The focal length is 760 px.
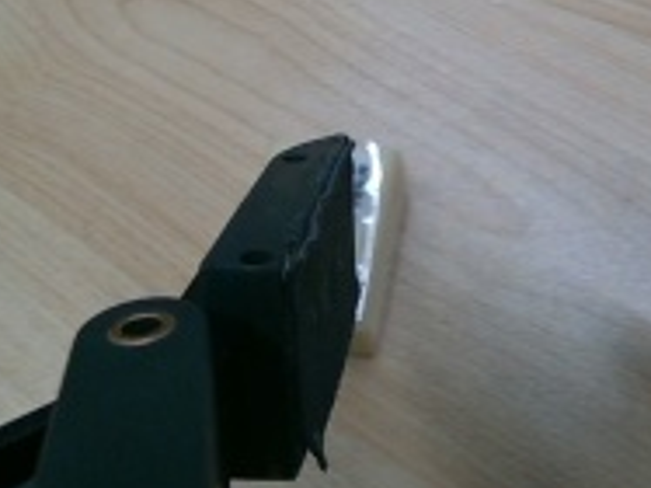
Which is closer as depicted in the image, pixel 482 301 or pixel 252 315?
pixel 252 315

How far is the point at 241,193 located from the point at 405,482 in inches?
2.33

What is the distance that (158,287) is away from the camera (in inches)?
5.41

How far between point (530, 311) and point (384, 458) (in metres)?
0.032

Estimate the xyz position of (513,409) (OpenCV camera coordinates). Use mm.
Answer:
(28, 25, 113)

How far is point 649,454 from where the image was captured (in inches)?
4.17

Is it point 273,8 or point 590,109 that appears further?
point 273,8

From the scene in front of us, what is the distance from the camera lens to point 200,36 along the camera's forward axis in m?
0.163

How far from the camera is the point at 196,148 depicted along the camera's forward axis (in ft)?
0.490

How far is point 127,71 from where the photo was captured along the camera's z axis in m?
0.162

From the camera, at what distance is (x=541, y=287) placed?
121 mm

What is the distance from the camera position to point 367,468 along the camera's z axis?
0.378 ft

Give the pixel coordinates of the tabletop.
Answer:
[71,19]

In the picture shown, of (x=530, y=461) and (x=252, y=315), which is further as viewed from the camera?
(x=530, y=461)

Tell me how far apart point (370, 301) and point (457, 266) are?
16 millimetres

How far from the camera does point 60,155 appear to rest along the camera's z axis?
15.6cm

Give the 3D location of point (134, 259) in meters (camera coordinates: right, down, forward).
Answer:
(-0.033, 0.002, 0.141)
